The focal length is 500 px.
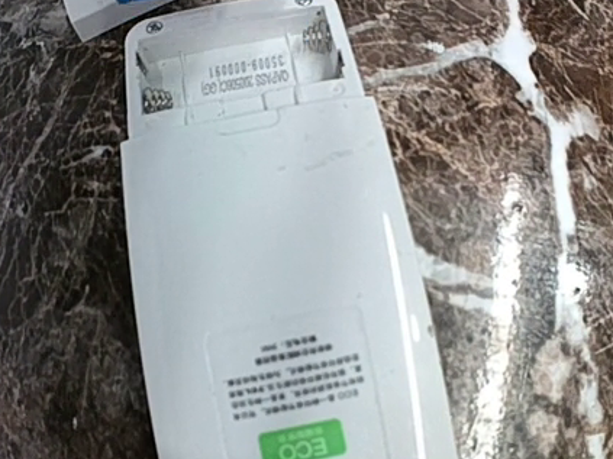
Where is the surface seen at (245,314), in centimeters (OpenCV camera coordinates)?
(-1.1, 1.5, 8.7)

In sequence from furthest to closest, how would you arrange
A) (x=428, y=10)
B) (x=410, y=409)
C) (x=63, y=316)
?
(x=428, y=10) > (x=63, y=316) > (x=410, y=409)

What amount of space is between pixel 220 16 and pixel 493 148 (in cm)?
7.3

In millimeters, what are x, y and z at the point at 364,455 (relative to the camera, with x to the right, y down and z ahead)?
(10, 39, 80)

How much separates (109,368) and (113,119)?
6.1cm

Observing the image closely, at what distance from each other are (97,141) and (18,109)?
3.0 centimetres

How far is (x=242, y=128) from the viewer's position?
98 millimetres

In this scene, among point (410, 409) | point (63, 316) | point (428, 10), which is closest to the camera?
point (410, 409)

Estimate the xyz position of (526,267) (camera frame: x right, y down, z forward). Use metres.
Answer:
(0.051, 0.008, 0.108)

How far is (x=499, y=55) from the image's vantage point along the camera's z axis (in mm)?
124

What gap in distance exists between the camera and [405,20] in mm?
126

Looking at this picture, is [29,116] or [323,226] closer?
[323,226]

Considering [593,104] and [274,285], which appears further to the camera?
[593,104]

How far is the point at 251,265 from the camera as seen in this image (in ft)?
0.29

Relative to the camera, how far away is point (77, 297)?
0.10 metres

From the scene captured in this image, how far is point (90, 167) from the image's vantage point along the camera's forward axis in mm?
114

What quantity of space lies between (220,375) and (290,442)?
17 mm

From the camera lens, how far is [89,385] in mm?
100

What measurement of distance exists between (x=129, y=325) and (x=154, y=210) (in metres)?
0.03

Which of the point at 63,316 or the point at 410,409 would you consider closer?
the point at 410,409

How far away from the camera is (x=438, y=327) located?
104 mm

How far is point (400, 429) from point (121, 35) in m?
0.12

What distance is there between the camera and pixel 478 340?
0.10 metres
